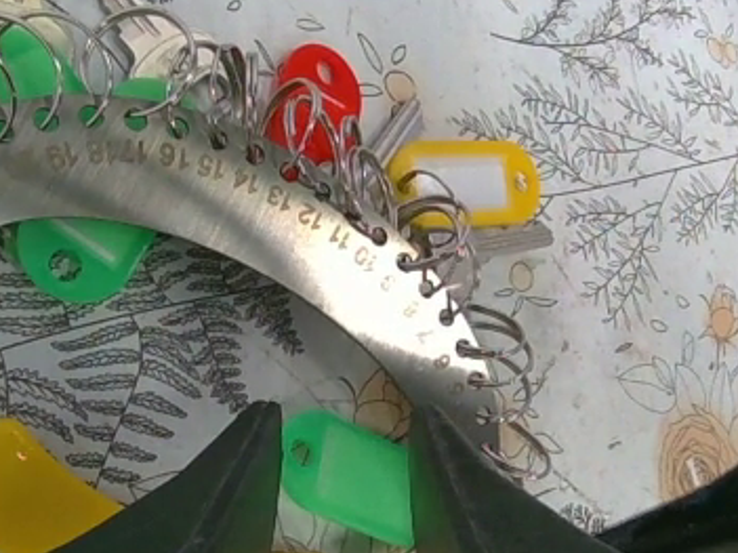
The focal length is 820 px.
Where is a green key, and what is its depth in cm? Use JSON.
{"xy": [343, 472], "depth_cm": 16.7}
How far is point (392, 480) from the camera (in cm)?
17.4
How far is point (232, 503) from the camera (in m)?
0.098
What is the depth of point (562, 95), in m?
0.239
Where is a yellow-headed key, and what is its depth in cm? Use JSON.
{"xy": [493, 177], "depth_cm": 20.8}
